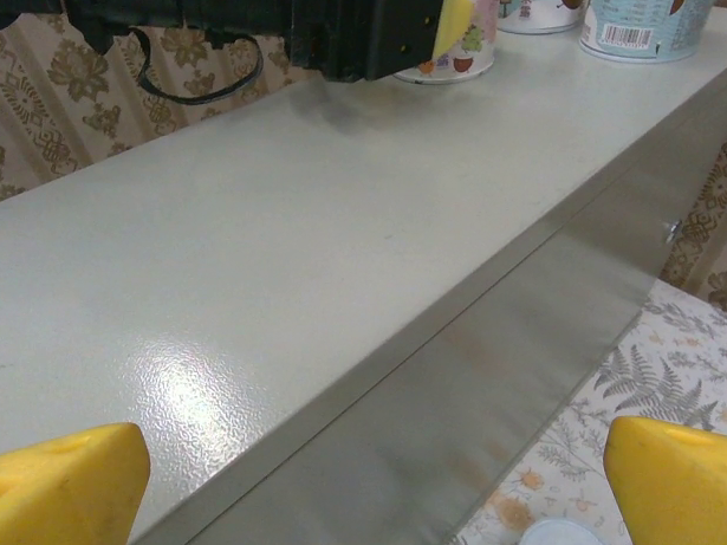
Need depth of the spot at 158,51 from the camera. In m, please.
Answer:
About 0.609 meters
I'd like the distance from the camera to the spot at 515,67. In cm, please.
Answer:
About 30.7 centimeters
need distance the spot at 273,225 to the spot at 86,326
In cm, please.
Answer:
About 8.2 centimeters
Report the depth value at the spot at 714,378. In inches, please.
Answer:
About 19.9 inches
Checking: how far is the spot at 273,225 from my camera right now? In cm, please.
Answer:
About 20.4 centimeters
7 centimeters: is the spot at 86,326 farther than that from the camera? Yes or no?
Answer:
Yes
